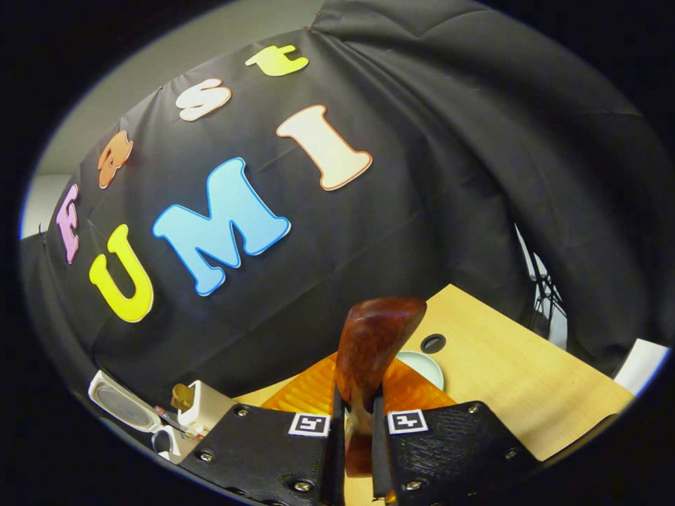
Please compare the pale plate near (424, 367) and the spot at pixel (528, 312) and say which is nearer to the camera. -> The pale plate near (424, 367).
Please compare the spoon near (371, 351) and the spot at pixel (410, 150) and say which is nearer to the camera. -> The spoon near (371, 351).
Please compare the spot at pixel (510, 149) and the spot at pixel (205, 374) and say which is nearer to the camera. -> The spot at pixel (510, 149).
depth of the spot at pixel (336, 289)
I need it in centimetres. Roughly is fine. -> About 62 centimeters.
Looking at this photo, what's the depth of the spot at pixel (295, 260) in centimetres? Roughly is fine. -> About 61 centimeters.
